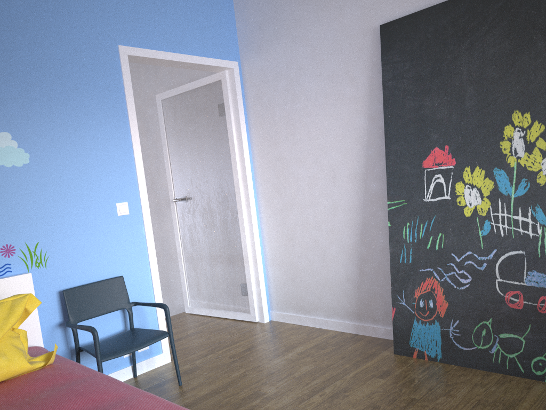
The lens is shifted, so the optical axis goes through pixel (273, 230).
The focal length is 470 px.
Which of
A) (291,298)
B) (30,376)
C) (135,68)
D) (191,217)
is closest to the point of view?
(30,376)

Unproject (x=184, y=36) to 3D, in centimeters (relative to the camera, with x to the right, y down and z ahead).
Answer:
(-64, -140, 340)

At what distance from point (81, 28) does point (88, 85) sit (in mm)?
344

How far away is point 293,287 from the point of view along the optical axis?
376 cm

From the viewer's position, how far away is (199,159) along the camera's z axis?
13.5ft

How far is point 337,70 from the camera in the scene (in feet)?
10.4

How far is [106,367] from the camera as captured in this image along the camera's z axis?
9.66 ft

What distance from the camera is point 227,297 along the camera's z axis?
416 centimetres

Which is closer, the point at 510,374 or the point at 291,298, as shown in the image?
the point at 510,374

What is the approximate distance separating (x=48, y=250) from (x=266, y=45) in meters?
2.14

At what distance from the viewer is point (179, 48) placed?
11.1ft

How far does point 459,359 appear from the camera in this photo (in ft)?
8.67

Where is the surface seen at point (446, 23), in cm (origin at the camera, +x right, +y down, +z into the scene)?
(95, -114, 259)

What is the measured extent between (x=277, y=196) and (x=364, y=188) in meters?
0.81

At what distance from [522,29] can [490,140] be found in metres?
0.55

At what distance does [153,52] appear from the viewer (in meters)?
3.21

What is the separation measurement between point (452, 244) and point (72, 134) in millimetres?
2300

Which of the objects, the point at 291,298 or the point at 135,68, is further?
the point at 135,68

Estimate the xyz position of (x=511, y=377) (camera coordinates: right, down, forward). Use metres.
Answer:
(1.23, 0.75, 2.44)

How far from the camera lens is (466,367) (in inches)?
103

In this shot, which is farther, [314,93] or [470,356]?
[314,93]

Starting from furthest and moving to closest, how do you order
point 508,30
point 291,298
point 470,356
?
point 291,298
point 470,356
point 508,30

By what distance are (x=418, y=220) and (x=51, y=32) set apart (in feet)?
7.86
